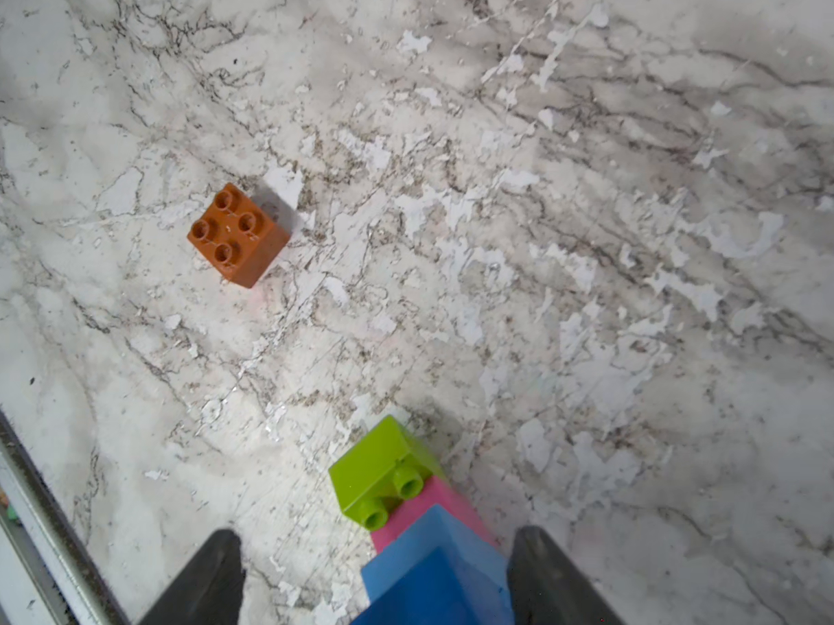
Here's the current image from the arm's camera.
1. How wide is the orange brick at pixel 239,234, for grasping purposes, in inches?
1.4
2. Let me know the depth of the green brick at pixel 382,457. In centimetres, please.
16.2
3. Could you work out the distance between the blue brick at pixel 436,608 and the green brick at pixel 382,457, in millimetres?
56
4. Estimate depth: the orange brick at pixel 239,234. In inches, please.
8.1
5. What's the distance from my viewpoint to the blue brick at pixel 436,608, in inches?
4.3
